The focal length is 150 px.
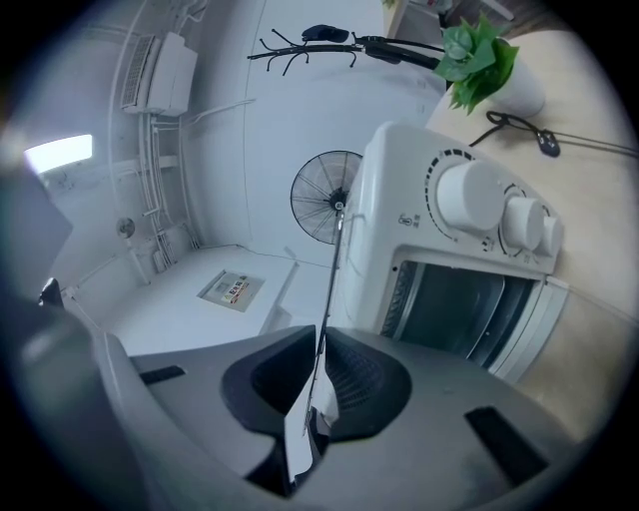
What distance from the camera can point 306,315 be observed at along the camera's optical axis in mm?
1298

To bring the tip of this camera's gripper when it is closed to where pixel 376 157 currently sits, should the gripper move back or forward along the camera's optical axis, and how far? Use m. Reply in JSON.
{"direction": "back", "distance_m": 0.035}

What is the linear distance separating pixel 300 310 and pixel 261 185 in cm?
138.0

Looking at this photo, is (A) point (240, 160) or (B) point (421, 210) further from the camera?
(A) point (240, 160)

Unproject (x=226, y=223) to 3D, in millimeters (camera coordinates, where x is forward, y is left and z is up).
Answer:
(1830, 1266, 374)

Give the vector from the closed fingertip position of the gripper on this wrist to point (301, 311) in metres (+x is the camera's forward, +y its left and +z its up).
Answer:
(1.179, 0.160, -0.498)

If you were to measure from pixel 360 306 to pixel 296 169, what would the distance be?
158.5cm

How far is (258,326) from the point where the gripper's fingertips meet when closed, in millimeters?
1159

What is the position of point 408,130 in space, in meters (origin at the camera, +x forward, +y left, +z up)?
(0.063, -0.050, 0.067)

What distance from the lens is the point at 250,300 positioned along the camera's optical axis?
4.136ft

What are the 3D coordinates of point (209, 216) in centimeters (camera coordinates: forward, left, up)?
(180.1, 154.5, 48.4)

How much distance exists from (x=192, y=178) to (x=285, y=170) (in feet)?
4.54

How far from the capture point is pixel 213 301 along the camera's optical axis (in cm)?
119.7

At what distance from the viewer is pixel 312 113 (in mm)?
1126

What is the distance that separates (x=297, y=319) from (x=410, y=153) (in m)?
1.43

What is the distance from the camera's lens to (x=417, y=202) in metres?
0.07

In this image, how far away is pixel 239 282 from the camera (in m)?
1.47

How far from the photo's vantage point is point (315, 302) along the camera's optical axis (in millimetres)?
1375

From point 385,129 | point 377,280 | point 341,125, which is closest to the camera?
point 385,129

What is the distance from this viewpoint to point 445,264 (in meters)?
0.09

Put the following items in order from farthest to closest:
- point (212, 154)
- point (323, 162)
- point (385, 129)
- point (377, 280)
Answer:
point (212, 154) > point (323, 162) > point (377, 280) > point (385, 129)

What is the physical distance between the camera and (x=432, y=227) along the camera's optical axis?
7.3 cm

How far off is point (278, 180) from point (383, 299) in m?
1.67

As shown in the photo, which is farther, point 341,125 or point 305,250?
point 305,250

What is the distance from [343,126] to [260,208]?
48.84 inches

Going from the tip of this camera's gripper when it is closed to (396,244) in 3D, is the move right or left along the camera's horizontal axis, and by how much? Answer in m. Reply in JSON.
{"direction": "right", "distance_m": 0.056}

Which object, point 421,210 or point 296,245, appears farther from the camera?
point 296,245
